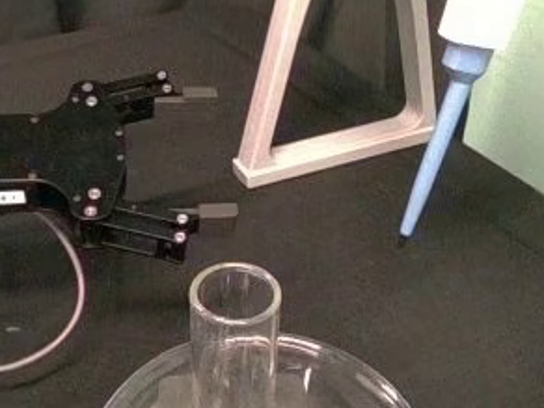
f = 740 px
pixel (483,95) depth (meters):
1.001
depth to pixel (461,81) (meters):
0.337
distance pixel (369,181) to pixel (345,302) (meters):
0.129
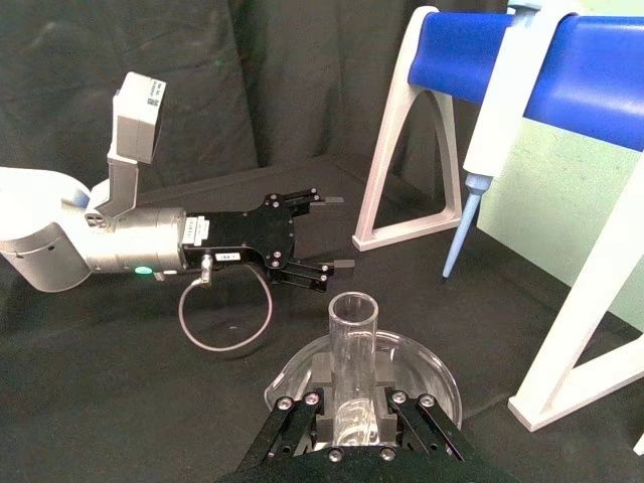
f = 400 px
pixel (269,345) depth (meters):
0.392
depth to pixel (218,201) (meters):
0.683
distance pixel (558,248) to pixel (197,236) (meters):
0.757
